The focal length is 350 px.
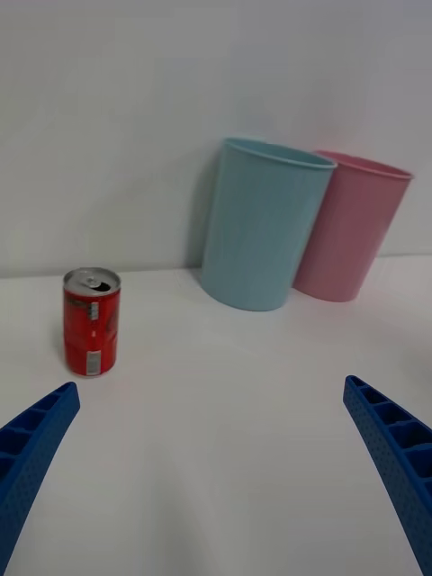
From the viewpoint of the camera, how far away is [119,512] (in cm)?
24.6

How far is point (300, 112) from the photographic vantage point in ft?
1.854

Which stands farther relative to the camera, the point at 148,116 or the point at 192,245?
the point at 192,245

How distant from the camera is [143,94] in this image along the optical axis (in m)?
0.458

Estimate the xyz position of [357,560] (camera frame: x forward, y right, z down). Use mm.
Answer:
(245, 100, 189)

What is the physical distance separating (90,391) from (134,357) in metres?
0.068

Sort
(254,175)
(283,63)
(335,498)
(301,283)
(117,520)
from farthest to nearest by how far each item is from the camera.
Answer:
(301,283) → (283,63) → (254,175) → (335,498) → (117,520)

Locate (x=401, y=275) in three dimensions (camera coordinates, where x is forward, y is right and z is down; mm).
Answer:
(782, 416, -31)

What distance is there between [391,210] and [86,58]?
472 millimetres

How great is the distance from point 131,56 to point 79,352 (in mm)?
361

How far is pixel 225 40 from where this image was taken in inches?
18.35

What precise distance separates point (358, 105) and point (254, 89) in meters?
0.212

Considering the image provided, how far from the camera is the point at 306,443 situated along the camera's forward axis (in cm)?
32.8

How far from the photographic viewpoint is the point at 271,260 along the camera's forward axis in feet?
1.630

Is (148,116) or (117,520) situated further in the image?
(148,116)

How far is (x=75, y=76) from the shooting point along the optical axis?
0.419 m

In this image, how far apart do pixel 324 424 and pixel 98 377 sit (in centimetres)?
23.4

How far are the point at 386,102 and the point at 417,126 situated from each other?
107 millimetres

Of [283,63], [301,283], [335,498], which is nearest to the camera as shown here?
[335,498]

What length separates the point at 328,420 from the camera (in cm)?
35.9

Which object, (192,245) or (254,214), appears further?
(192,245)

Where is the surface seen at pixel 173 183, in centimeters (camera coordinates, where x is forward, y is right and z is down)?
(53.6, -6.3, -16.2)

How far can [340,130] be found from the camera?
0.615 metres
